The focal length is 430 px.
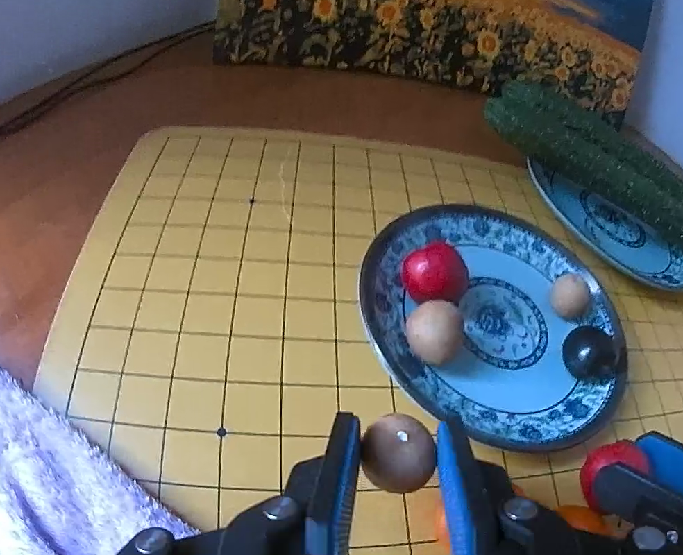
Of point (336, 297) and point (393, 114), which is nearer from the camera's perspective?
point (336, 297)

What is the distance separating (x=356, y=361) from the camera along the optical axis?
0.602 feet

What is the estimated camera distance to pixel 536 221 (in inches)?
10.74

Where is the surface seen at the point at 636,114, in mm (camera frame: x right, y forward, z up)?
(417, 478, 252)

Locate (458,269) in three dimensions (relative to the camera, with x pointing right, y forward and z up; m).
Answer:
(0.053, 0.189, 0.004)

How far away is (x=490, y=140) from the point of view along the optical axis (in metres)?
0.343

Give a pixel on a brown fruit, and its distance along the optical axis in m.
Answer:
[398,453], 0.109 m

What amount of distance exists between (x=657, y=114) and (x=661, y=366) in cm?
45.5

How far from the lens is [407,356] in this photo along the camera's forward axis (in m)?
0.181

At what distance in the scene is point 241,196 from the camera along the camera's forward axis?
24.2cm

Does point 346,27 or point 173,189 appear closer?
point 173,189

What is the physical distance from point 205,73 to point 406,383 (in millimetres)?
339

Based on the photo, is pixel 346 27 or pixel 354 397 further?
pixel 346 27

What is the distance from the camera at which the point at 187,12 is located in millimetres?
377

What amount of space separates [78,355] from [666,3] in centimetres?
71.1

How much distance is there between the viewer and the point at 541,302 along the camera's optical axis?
218 millimetres

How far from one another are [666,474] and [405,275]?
14.8 centimetres

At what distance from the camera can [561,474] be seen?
15.8cm
